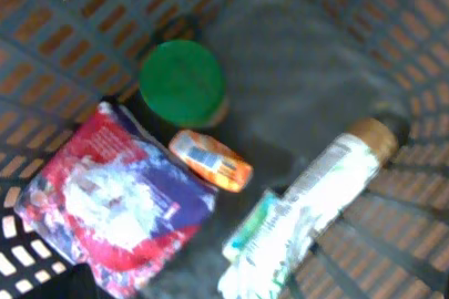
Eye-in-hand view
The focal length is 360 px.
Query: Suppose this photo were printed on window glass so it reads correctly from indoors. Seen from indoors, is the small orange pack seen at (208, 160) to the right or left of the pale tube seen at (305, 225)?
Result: left
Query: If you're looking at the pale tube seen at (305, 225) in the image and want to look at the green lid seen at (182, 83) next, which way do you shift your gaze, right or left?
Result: left
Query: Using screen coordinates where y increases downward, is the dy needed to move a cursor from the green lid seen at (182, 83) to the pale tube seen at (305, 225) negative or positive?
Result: positive
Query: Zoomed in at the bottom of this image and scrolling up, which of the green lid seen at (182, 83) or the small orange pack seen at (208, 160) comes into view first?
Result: the small orange pack
